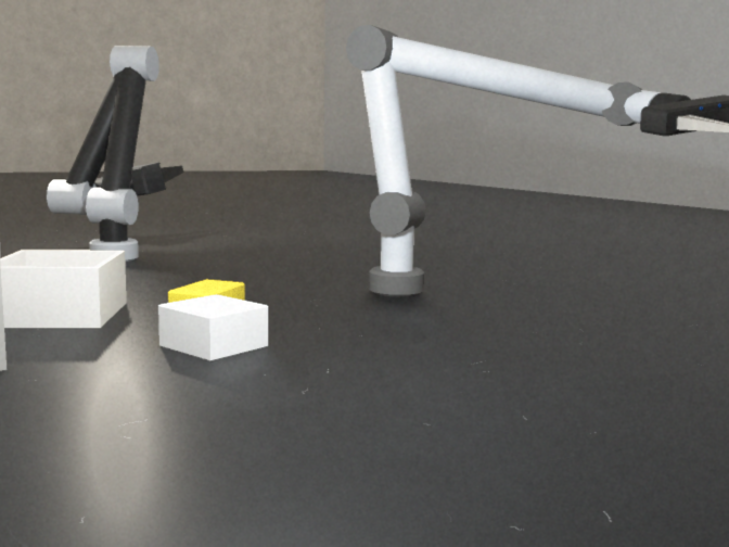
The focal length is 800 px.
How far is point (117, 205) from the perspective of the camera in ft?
4.701

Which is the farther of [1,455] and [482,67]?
[482,67]

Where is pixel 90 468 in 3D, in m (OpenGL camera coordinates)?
(-0.192, -0.137, -0.568)

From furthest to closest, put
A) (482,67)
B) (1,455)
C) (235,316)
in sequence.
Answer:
(482,67) > (235,316) > (1,455)

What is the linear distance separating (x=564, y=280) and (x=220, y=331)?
0.703 m

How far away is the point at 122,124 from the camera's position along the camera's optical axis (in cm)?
147.9

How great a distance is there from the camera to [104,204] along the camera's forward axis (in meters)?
1.436

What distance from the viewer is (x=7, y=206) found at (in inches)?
95.46

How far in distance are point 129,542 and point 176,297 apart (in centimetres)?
54.5

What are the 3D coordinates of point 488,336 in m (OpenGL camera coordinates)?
(0.149, -0.076, -0.957)

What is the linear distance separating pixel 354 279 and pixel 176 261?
14.31 inches

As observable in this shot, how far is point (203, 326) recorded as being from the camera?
2.747 feet

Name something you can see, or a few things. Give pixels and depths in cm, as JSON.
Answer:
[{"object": "bin", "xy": [62, 288], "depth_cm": 96.0}, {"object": "box", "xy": [213, 327], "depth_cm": 83.4}]

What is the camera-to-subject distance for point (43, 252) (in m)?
1.086

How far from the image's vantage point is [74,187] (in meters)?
1.511

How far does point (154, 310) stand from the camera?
106.6 cm

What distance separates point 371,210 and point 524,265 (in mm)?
438
